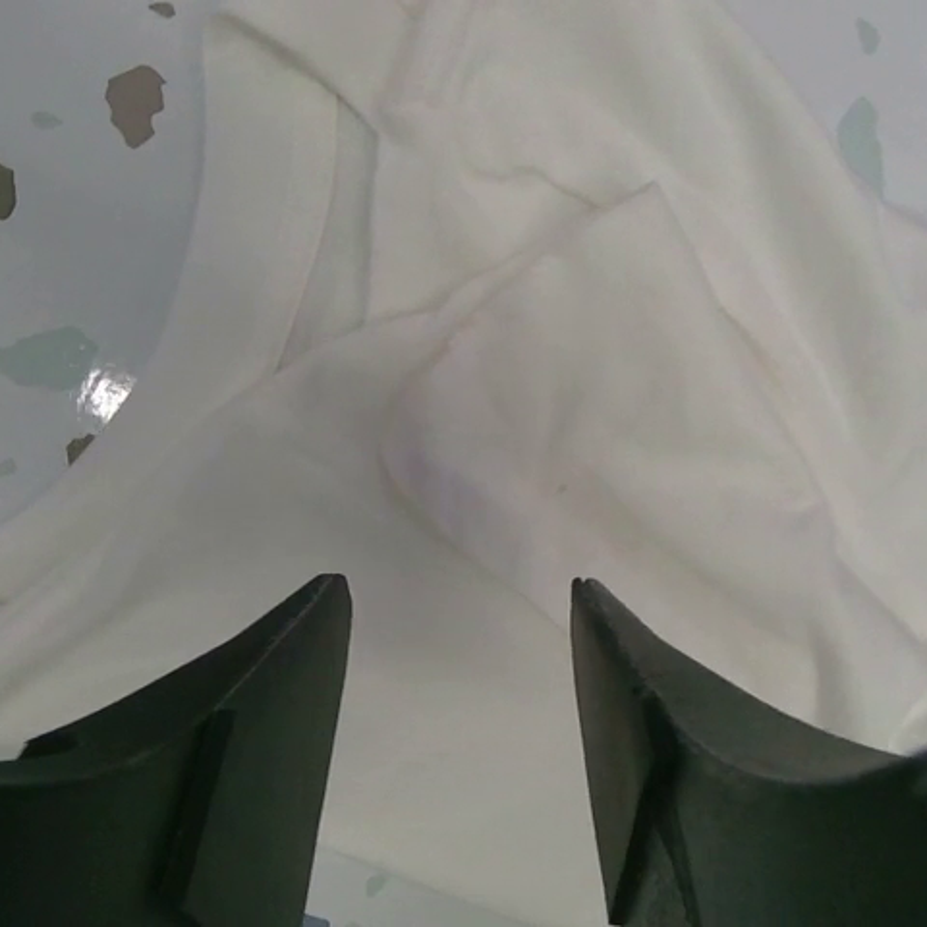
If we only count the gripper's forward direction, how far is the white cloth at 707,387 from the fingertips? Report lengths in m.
The white cloth at 707,387 is 0.068 meters ahead.

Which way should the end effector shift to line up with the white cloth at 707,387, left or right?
right

